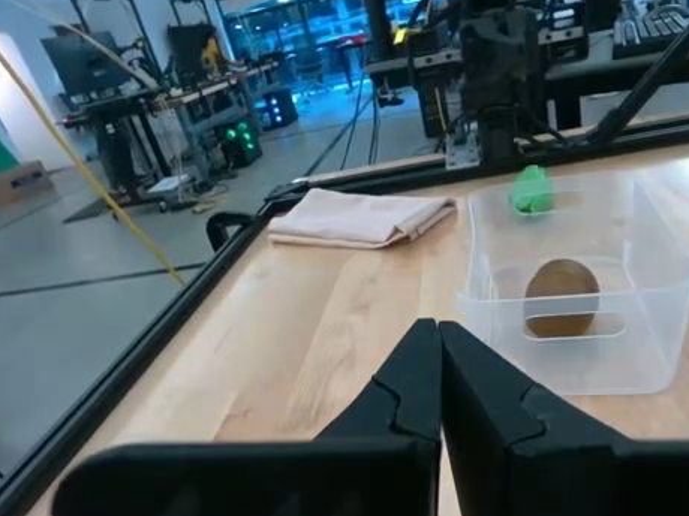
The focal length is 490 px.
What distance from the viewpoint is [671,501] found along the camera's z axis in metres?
0.034

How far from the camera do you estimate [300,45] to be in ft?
15.128

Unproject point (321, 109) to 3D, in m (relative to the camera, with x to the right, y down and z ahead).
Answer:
(-0.216, -1.458, 4.832)

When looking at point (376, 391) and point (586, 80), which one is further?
point (586, 80)

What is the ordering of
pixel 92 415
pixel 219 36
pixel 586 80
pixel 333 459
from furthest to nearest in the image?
pixel 219 36 > pixel 586 80 > pixel 92 415 > pixel 333 459

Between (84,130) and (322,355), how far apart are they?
4609 mm

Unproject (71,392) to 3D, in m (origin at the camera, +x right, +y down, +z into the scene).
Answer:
(-1.137, 0.566, 2.150)

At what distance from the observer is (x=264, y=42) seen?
4.606 meters

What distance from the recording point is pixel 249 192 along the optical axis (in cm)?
381.7

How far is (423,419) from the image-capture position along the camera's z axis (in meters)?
0.063

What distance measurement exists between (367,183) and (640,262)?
47.4 centimetres

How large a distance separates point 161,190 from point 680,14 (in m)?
4.093

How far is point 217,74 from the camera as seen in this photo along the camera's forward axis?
4.563 metres

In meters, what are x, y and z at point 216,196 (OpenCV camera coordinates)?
(-1.006, -0.489, 4.000)

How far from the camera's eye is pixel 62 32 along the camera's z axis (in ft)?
12.755

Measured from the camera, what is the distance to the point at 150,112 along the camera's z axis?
161.74 inches

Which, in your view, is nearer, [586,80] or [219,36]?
[586,80]

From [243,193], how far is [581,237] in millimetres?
3559

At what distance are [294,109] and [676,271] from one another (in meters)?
4.830

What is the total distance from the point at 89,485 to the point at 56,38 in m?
4.527

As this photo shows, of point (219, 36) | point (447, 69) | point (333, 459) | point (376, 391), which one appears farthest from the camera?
point (219, 36)

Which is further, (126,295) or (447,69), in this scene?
(126,295)

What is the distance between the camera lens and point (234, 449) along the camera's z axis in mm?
36
